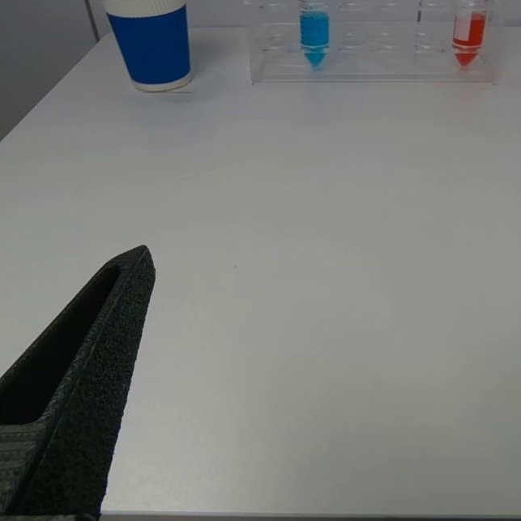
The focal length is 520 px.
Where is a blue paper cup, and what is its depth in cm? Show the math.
Location: (155, 27)
Opposite edges: (117, 40), (187, 35)
Size in the image = sqrt((187 - 117)^2 + (40 - 35)^2) = 70 px
Physical size: about 6.4 cm
Distance = focal length * physical size / size in the image = 520 * 6.4 / 70 = 47.5 cm
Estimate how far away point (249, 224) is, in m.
0.35
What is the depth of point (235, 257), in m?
0.33
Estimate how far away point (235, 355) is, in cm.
26.9
